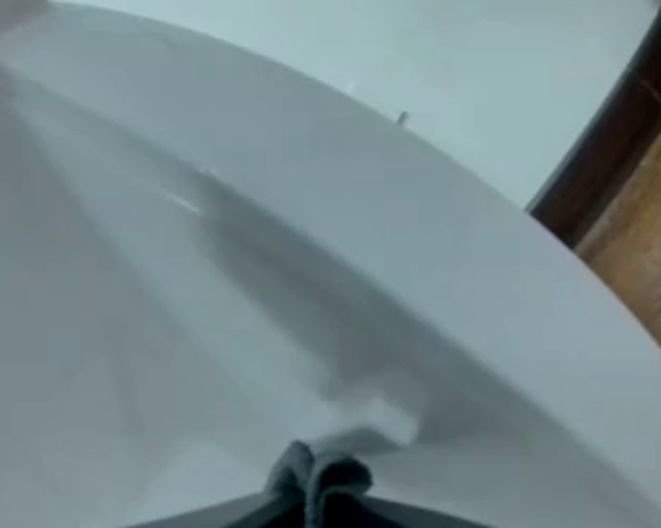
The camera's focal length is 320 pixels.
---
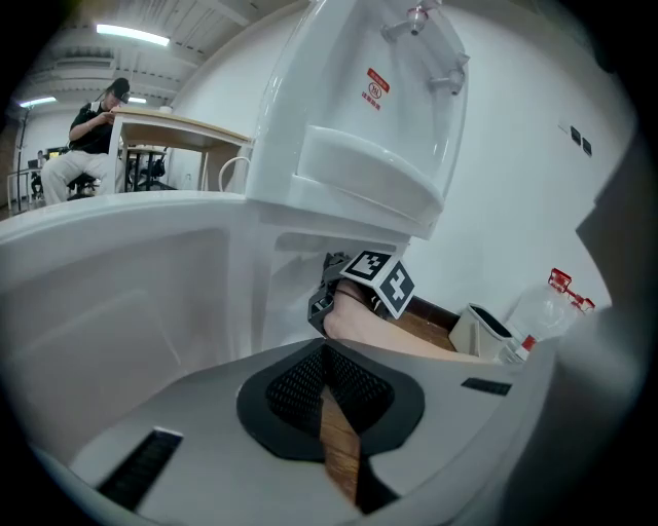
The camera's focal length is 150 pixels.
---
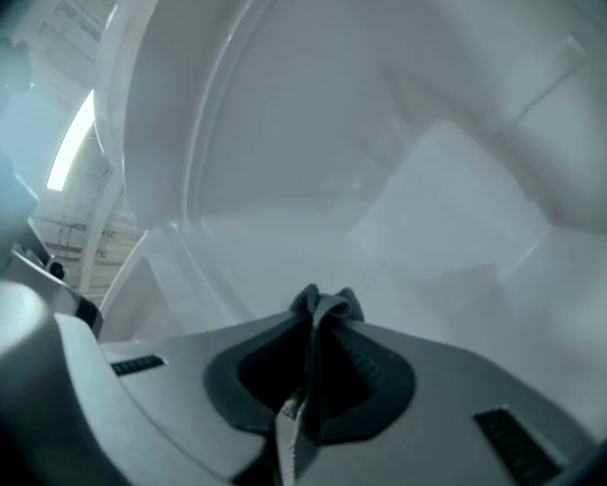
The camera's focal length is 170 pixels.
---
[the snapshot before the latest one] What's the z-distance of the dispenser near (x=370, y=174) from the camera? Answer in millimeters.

103

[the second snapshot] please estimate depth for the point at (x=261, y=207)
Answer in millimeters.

110

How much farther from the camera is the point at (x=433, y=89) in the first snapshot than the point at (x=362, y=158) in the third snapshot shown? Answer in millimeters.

259

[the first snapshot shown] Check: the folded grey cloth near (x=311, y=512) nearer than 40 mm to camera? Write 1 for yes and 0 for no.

0

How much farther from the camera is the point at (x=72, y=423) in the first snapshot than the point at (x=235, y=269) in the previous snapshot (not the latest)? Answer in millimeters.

25

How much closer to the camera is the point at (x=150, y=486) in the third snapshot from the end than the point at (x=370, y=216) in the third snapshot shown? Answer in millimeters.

66

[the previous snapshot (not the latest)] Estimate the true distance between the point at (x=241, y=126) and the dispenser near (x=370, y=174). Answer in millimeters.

1516

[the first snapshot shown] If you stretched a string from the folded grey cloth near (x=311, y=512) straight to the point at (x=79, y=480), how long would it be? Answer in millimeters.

151

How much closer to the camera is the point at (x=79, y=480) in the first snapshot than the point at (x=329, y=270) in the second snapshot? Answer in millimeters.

142

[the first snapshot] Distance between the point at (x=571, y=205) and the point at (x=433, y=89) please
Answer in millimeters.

258

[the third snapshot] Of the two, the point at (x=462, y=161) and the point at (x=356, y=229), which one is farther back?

point at (x=356, y=229)

